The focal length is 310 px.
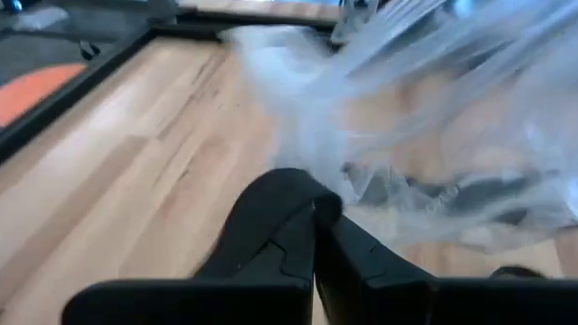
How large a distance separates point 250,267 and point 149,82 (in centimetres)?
40.1

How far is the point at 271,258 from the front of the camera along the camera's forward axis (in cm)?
6.6

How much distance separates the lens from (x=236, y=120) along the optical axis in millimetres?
341

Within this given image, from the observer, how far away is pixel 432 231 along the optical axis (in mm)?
236

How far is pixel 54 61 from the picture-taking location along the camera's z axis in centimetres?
202.2

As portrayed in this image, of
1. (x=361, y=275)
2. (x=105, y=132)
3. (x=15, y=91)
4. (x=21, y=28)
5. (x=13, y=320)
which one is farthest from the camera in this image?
(x=21, y=28)

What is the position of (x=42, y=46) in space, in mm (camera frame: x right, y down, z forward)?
(-1756, -828, 2186)

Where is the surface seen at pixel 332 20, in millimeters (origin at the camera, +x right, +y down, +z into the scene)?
(66, -217, 474)

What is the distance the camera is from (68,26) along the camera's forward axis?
62.86 inches

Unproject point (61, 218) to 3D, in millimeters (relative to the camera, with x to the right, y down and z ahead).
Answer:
(-193, 48, 258)

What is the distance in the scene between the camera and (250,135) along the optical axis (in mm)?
323

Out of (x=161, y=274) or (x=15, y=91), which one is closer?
(x=161, y=274)

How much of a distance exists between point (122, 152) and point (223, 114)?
0.365 feet

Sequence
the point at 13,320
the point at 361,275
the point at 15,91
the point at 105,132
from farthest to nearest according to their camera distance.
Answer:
the point at 15,91
the point at 105,132
the point at 13,320
the point at 361,275

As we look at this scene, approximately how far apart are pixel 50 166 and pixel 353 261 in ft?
1.130

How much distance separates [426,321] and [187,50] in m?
0.490

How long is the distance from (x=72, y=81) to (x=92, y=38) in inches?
56.59

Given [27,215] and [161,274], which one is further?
[27,215]

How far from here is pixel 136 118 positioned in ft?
1.148

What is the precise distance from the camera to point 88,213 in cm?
26.0

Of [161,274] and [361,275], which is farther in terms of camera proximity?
[161,274]

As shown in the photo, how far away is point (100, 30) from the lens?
155.9cm

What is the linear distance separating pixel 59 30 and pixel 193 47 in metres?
1.585
